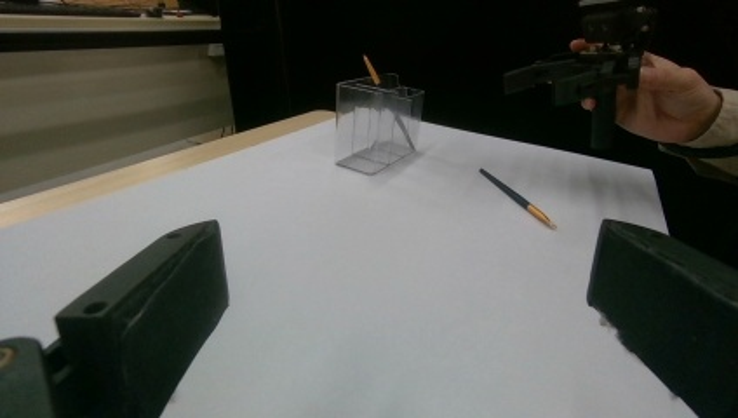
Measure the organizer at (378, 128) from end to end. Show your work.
Real span ≈ 10.6 cm
Endpoints: (376, 173), (379, 84)
Span in the image = √((379 - 376)² + (173 - 84)²) = 89 px
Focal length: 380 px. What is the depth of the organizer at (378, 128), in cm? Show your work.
Distance from the camera = focal length × real span / span in the image = 380 × 10.6 / 89 = 45.3 cm
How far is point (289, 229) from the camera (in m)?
0.346
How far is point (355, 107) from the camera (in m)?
0.437
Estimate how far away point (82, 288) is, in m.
0.259
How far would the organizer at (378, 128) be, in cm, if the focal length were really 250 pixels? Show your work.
Distance from the camera = focal length × real span / span in the image = 250 × 10.6 / 89 = 29.8 cm
